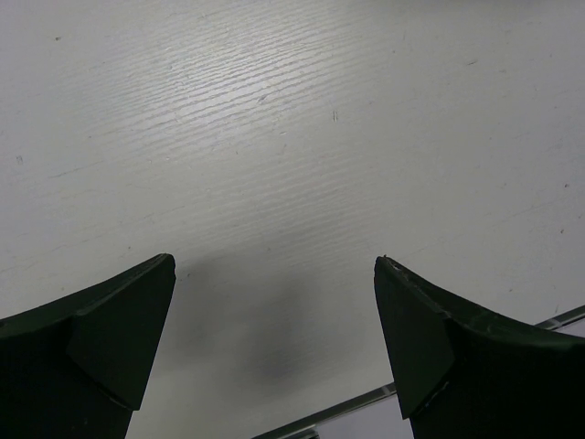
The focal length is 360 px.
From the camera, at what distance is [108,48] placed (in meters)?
0.212

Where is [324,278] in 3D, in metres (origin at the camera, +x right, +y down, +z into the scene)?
(0.027, 0.039, 0.253)

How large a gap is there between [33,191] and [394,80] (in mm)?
241

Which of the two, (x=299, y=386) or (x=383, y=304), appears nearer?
(x=383, y=304)

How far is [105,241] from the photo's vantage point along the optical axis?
0.229 m

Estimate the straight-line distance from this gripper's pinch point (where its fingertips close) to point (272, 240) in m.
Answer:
0.095

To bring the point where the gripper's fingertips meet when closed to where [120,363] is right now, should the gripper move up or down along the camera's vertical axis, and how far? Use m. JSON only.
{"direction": "down", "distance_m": 0.024}

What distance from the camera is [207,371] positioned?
0.252m

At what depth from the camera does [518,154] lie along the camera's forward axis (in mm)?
259

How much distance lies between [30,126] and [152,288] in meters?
0.159

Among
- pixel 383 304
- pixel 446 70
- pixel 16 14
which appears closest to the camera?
pixel 383 304

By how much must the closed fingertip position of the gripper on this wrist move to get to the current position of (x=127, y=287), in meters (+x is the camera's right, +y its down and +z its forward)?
(-0.042, 0.003, -0.042)

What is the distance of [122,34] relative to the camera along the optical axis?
0.697ft

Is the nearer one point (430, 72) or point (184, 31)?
point (184, 31)

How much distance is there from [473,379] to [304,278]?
182 mm

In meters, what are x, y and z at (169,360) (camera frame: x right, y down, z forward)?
(-0.080, 0.095, 0.247)

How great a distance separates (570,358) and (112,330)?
100mm

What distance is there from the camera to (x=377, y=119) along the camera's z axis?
0.241 m

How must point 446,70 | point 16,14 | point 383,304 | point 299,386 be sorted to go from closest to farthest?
1. point 383,304
2. point 16,14
3. point 446,70
4. point 299,386

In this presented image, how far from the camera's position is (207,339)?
24.8cm

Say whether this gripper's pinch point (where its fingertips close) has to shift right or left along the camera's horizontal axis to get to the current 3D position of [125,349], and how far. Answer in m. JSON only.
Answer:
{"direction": "left", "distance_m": 0.042}

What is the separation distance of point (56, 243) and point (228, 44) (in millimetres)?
165

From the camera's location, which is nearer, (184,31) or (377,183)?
(184,31)

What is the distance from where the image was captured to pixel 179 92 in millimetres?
222

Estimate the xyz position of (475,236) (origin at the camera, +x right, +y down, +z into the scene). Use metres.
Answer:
(0.141, 0.010, 0.265)

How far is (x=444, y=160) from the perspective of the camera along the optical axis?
0.252 m

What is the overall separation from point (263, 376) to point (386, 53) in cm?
23.8
